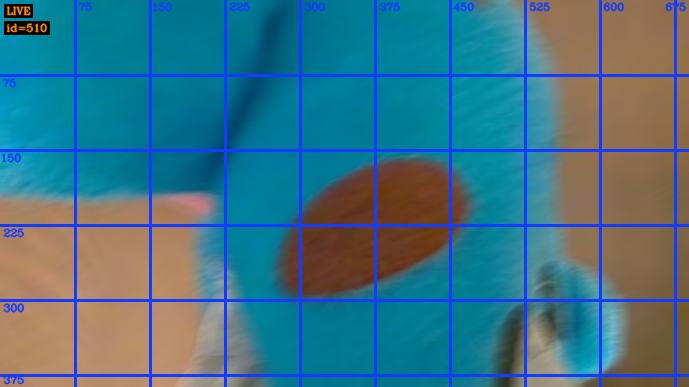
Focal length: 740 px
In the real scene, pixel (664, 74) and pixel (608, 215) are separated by 12.8 centimetres, point to point.
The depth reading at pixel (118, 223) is 59.7 centimetres.
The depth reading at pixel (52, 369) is 59.1 centimetres.
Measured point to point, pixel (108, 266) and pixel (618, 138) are 44.6 centimetres apart.
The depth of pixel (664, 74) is 65.5 centimetres.
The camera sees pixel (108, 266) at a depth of 59.6 centimetres.
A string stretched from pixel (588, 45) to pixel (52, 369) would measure 52.9 centimetres.
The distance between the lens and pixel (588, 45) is 64.6 centimetres.
